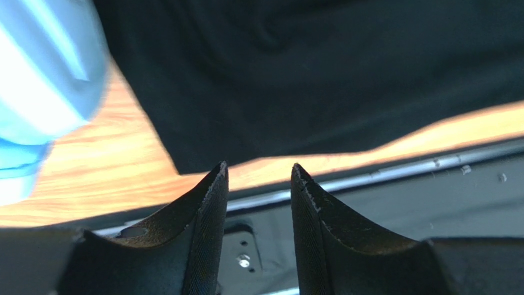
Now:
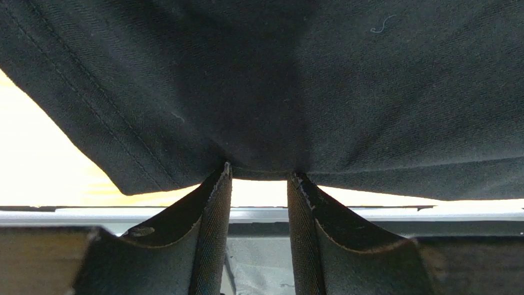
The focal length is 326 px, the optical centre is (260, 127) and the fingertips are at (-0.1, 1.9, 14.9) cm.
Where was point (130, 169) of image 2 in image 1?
[187, 159]
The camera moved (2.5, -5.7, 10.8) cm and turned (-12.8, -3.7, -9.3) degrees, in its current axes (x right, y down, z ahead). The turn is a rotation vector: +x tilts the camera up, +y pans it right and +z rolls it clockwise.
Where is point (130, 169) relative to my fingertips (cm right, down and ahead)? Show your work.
Match in image 1: (187, 159)
Lens distortion: small
Without the rotation = (187, 159) rotated by (12.8, 3.7, 9.3) degrees = (210, 76)
Disparity in y = 76 - 169 = -93 px
Pixels from centre = 76 - 127 = -51 px
Depth = (focal length × move down - pixels from centre × move ahead) / disparity = (326 × (-5.7) - (-51) × 10.8) / (-93) = (-1858.2 - (-550.8)) / (-93) = -1307.4 / (-93) = 14.1 cm
Right of the camera = (x - centre x) × depth / focal length = (130 - 260) × 14.1 / 326 = -5.6 cm
Down from the camera = (y - centre y) × depth / focal length = (169 - 127) × 14.1 / 326 = 1.8 cm
From the fingertips = (right, down, depth) - fingertips = (-5.6, 1.8, 14.1) - (-0.1, 1.9, 14.9) = (-5.5, -0.1, -0.8) cm
Between the fingers? no
